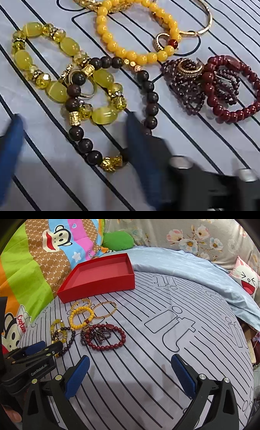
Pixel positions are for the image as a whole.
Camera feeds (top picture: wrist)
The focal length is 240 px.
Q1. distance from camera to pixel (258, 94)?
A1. It's roughly 17.6 cm from the lens.

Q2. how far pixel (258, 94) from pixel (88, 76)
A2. They're about 13.8 cm apart.

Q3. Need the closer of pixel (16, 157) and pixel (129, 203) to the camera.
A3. Pixel (16, 157) is closest.

